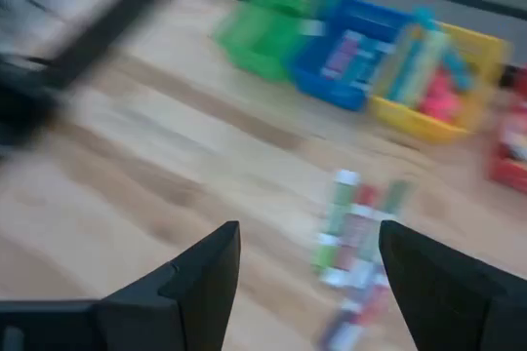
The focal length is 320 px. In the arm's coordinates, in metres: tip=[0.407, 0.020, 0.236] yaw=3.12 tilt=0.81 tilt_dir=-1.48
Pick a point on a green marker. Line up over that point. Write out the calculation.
Green marker: at (347, 178)
Where the gripper would land: (317, 295)
Offset right in the image ≈ 0.043 m
Offset up in the image ≈ 0.135 m
Image right, in the arm's axes = (cos(yaw), sin(yaw)) = (cos(3.12), sin(3.12)) = (-1.000, 0.022)
Image up, in the arm's axes = (-sin(yaw), cos(yaw)) = (-0.022, -1.000)
Move = offset right · image right + offset up · image up = 0.043 · (-1.000, 0.022) + 0.135 · (-0.022, -1.000) = (-0.046, -0.134) m
New position = tip + move = (0.407, 0.020) + (-0.046, -0.134) = (0.361, -0.114) m
Length of the move = √((-0.046)² + (-0.134)²) = 0.142 m
Already lined up (within 0.02 m)? 0.142 ≥ 0.02, so no
